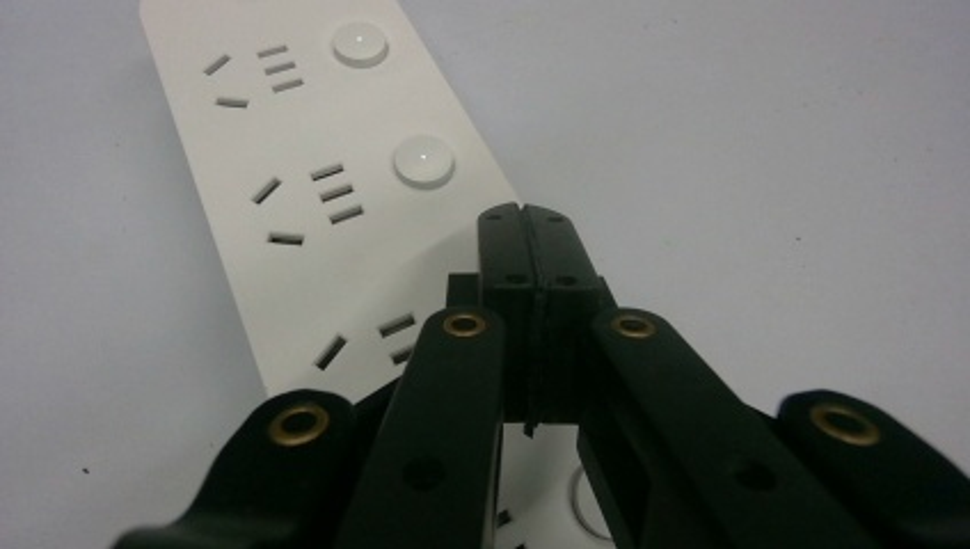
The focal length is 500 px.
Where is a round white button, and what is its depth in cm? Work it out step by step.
Position in the image: (424, 161)
Edge pixels: (394, 162), (454, 162)
Size in the image = 454 - 394 = 60 px
True size ~ 1.4 cm
Distance from the camera = focal length * true size / size in the image = 500 * 1.4 / 60 = 11.7 cm
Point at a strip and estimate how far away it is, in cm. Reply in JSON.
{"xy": [309, 184], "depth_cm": 11.6}
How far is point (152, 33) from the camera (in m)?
0.13
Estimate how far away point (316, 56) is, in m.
0.13
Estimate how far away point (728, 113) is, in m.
0.18
